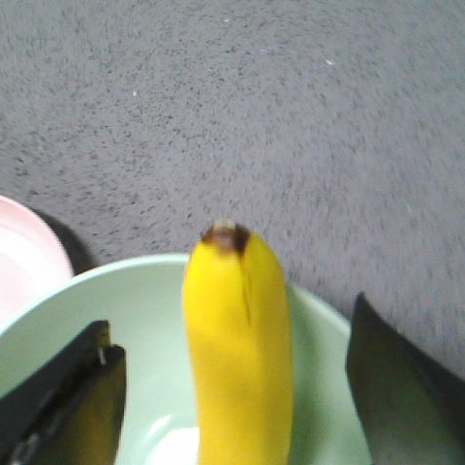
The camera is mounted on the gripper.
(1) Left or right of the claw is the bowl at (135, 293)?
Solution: left
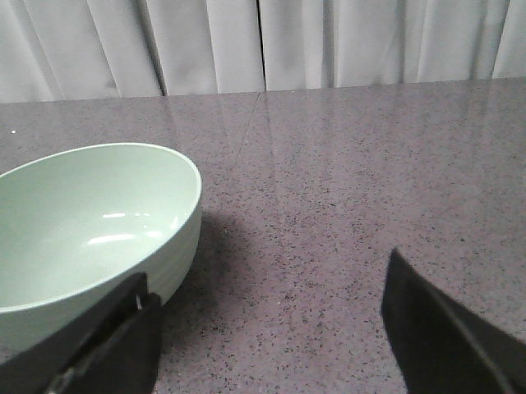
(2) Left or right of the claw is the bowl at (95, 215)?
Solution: left
